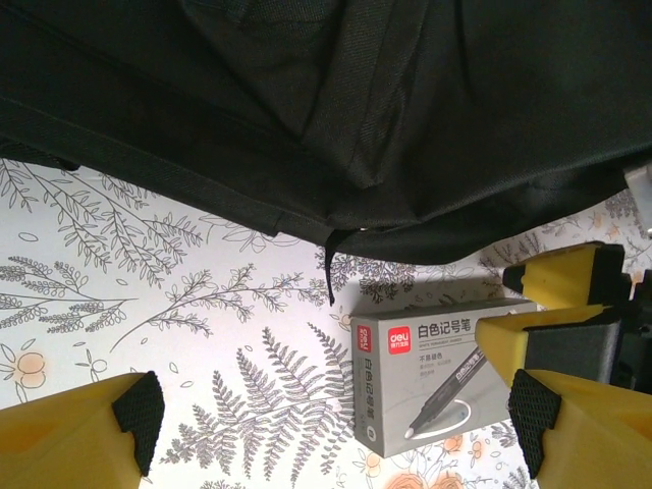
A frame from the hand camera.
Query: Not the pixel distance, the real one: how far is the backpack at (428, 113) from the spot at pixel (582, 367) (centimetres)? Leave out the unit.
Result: 14.1
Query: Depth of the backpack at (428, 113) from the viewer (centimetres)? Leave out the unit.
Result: 20.8
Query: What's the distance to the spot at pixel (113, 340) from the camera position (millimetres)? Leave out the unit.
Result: 207
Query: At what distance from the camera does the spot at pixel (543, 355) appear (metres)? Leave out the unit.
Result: 0.180
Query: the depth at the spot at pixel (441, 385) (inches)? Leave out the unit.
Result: 10.1
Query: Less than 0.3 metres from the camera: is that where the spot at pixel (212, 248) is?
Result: yes
